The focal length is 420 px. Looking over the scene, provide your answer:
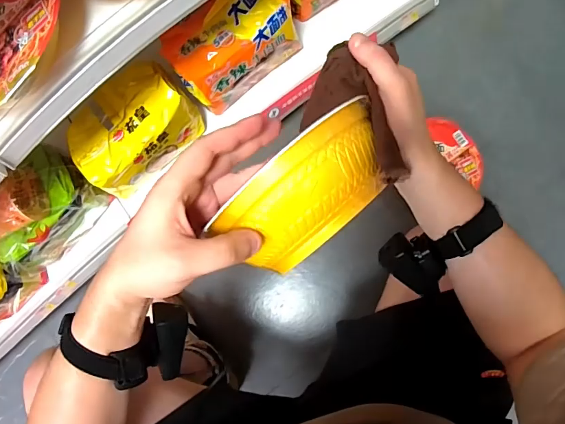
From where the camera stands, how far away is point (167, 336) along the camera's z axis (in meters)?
0.343

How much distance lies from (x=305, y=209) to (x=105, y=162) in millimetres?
453

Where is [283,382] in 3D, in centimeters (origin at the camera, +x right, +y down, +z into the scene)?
(0.2, 35.7, 83.5)

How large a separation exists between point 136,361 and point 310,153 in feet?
0.684

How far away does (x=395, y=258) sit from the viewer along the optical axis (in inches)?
14.53

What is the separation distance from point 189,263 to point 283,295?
2.005ft

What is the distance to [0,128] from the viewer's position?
1.290 feet

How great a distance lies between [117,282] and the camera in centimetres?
27.9

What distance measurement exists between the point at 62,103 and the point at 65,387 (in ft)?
0.996

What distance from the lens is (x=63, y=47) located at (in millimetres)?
401

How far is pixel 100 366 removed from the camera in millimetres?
293

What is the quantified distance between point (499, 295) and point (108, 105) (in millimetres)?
616

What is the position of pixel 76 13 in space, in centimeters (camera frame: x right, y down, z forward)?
(-23.5, -22.6, 40.3)

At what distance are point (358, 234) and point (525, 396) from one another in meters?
0.564

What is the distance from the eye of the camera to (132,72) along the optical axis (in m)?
0.658

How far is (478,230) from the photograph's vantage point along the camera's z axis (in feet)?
1.091

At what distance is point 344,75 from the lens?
1.069ft

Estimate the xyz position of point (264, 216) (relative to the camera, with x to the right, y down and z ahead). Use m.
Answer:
(-0.012, 0.003, 0.289)
